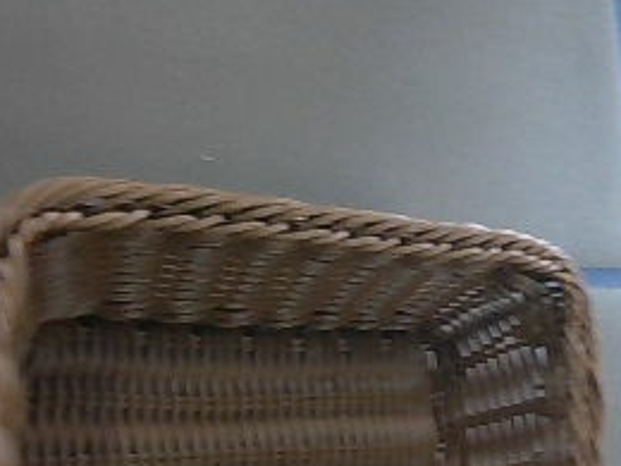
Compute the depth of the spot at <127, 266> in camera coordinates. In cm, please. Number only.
36.4

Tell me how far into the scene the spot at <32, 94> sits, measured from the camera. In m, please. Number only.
0.406

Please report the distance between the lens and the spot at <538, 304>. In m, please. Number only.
0.431

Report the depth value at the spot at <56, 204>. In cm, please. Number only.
32.9

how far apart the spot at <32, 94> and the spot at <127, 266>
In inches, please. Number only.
3.3

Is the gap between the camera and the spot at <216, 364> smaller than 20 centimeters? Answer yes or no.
No.

